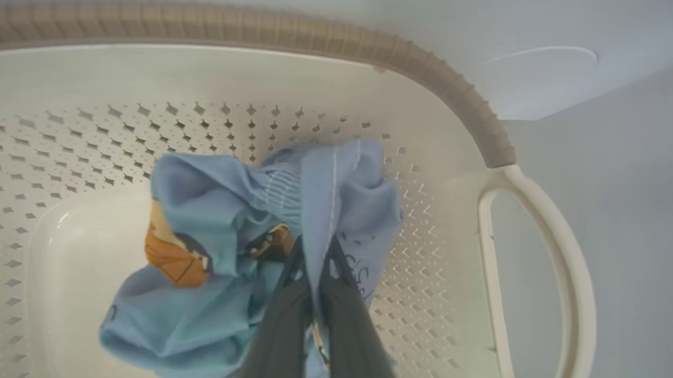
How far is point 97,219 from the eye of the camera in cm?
19.8

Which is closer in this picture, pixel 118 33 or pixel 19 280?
pixel 118 33

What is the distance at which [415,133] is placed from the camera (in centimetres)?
14.6

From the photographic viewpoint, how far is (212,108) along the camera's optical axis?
5.86 inches

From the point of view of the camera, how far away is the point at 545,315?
318 millimetres

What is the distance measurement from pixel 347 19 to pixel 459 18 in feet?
0.19

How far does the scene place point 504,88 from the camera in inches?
9.64

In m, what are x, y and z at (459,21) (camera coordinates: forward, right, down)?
(0.148, 0.062, -0.085)

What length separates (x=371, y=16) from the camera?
0.13 meters

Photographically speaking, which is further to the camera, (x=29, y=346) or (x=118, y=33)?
(x=29, y=346)

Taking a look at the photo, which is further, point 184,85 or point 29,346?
point 29,346

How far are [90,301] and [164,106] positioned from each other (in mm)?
156

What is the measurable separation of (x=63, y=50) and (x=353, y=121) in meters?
0.13

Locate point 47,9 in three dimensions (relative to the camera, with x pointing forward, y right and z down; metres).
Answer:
(0.090, -0.100, -0.062)

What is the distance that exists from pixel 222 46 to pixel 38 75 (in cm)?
7.5

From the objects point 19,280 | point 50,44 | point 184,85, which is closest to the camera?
point 50,44

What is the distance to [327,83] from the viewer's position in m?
0.14

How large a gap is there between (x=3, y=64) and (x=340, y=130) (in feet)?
0.48

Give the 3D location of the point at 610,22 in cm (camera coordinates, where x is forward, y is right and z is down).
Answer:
(16.6, 16.0, -9.7)

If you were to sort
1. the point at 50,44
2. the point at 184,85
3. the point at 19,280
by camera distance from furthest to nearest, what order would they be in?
1. the point at 19,280
2. the point at 184,85
3. the point at 50,44

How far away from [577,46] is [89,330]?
0.38 meters

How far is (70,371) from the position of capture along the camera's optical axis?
0.601ft

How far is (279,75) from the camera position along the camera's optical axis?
0.14 m
